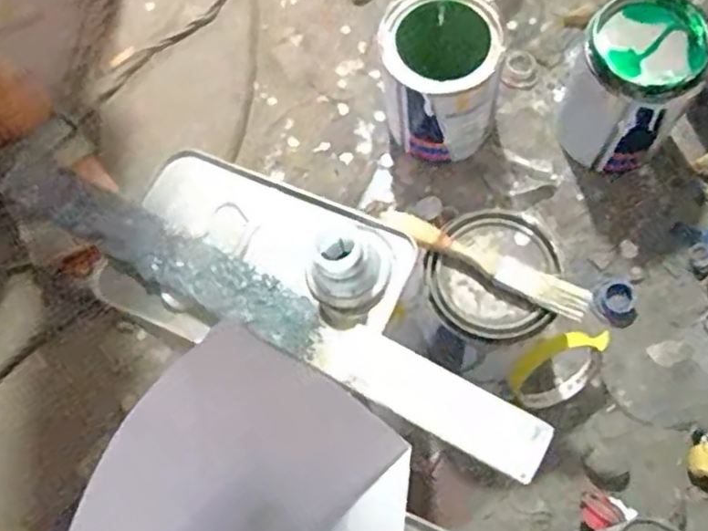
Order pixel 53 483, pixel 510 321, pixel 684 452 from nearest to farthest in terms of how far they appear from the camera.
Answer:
pixel 510 321, pixel 684 452, pixel 53 483

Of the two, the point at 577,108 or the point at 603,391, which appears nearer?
the point at 603,391

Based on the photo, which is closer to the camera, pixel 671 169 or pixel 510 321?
pixel 510 321

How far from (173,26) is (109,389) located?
0.400 meters

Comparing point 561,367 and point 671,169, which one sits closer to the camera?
point 561,367

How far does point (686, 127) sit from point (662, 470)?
337 millimetres

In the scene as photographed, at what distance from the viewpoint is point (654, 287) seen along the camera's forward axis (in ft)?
2.105

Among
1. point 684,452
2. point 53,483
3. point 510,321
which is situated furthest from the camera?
point 53,483

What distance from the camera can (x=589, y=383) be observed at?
0.620 m

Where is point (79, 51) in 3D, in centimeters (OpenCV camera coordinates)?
(-30.2, -23.8, 79.9)

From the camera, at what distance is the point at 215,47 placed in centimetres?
77.4

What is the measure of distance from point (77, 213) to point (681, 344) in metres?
0.517

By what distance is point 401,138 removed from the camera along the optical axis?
702 millimetres

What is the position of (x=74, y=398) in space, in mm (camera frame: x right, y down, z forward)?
(-260, 124, 676)

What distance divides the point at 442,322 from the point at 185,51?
1.488ft

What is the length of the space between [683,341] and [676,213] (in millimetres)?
126

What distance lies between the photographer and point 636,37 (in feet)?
1.883

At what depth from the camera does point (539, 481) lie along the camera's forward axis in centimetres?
59.0

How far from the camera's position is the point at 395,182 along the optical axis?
0.701 meters

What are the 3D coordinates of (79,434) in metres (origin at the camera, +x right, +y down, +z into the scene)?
(-0.249, 0.155, 0.662)

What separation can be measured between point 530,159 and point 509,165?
0.022 m

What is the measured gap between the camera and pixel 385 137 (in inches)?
28.24

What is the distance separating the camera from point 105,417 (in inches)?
26.19
